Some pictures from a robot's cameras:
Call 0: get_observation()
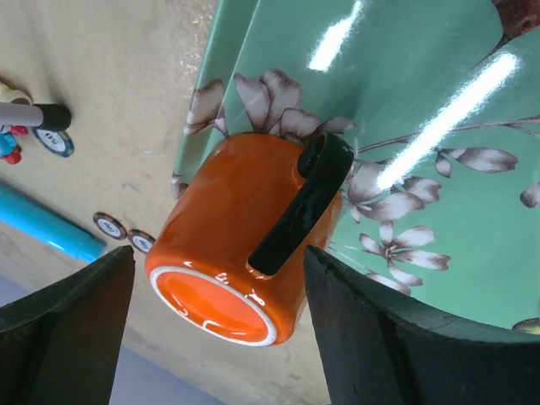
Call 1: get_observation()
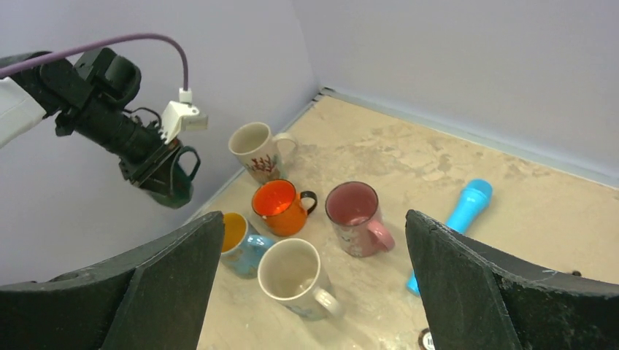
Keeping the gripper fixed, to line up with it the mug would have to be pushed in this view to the left.
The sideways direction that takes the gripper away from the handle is left.
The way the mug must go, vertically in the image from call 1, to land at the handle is down.
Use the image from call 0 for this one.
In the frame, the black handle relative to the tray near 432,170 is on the left.
